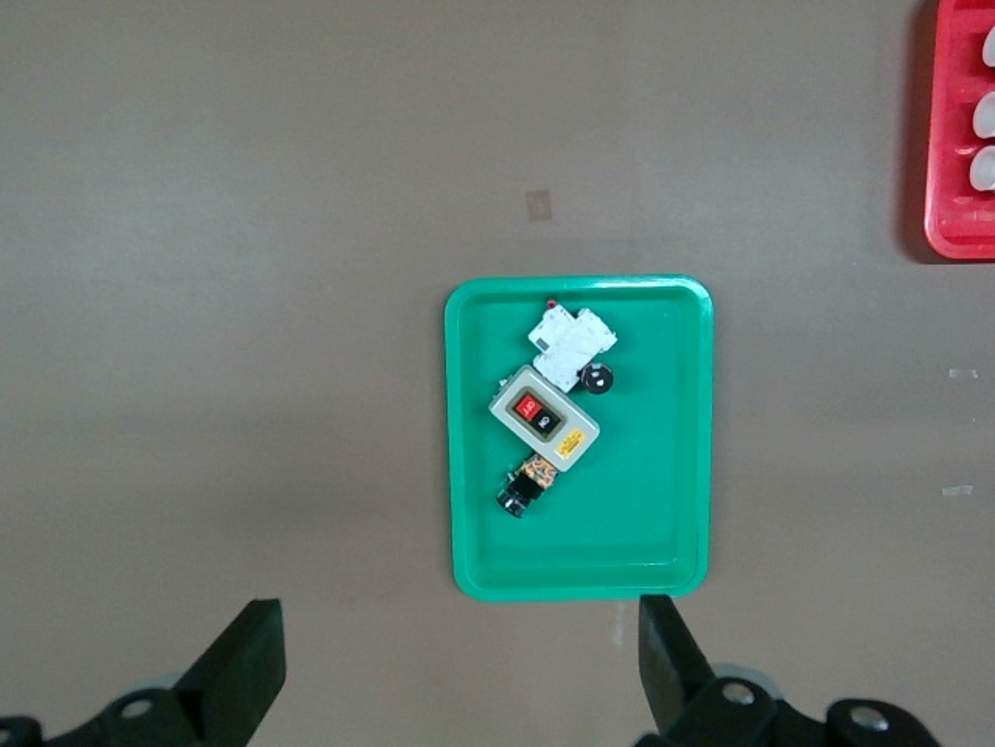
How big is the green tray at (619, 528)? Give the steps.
Physical size: about 33.0 cm
Opposite edges: (577, 278), (585, 598)
Size in the image = sqrt((585 - 577)^2 + (598 - 278)^2) = 320 px
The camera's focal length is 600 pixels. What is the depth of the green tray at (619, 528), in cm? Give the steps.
Distance = focal length * physical size / size in the image = 600 * 33.0 / 320 = 61.9 cm
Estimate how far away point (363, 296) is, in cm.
61.1
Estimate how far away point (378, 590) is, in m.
0.652
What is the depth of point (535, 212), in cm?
60.1
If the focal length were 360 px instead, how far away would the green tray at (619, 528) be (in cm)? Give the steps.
Distance = focal length * physical size / size in the image = 360 * 33.0 / 320 = 37.1 cm
